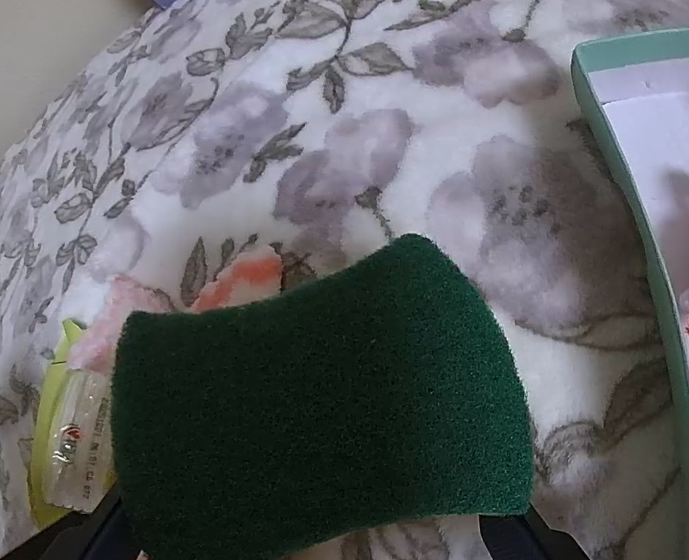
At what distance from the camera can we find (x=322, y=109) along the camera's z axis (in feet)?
0.665

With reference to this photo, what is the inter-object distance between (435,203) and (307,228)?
2.08 inches

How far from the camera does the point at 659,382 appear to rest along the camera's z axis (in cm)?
10.7

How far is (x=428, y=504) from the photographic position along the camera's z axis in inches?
3.19

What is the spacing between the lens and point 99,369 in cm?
19.7

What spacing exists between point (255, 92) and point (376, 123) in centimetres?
7.5

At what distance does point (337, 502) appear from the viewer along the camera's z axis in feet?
0.266

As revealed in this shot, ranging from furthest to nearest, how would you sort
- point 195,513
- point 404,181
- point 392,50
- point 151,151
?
1. point 151,151
2. point 392,50
3. point 404,181
4. point 195,513

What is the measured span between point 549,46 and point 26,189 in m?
0.456

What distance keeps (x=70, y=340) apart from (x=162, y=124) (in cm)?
14.8

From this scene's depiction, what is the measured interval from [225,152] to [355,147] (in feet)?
0.252

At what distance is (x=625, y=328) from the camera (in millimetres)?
117

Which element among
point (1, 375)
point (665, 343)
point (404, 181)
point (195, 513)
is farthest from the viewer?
point (1, 375)

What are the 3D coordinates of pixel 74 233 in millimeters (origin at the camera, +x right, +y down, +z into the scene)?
(-189, -39, 283)

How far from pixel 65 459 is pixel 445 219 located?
151 mm

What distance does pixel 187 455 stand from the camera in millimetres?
83

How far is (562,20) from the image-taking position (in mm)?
161

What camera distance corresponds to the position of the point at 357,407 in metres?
0.086

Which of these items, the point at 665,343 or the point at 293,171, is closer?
the point at 665,343

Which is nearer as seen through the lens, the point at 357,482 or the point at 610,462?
the point at 357,482

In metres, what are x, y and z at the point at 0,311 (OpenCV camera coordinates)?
(-0.304, 0.015, 0.323)

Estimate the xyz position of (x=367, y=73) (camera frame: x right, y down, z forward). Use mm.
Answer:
(12, -97, 197)

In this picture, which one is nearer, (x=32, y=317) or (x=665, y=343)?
(x=665, y=343)
